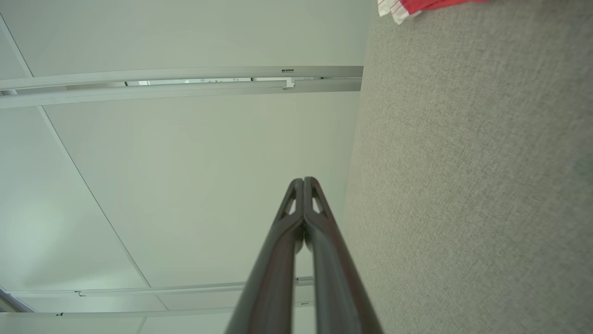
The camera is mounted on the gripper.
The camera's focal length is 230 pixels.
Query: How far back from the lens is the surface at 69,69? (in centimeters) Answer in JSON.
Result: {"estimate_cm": 61.6}
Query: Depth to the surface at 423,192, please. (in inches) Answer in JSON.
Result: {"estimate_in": 8.1}
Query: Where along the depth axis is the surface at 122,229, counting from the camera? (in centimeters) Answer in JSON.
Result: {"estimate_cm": 94.3}
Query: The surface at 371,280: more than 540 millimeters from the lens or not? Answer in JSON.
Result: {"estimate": false}
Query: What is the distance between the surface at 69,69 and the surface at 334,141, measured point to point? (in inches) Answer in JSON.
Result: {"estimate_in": 32.3}
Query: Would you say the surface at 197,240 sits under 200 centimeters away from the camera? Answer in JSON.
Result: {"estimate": true}
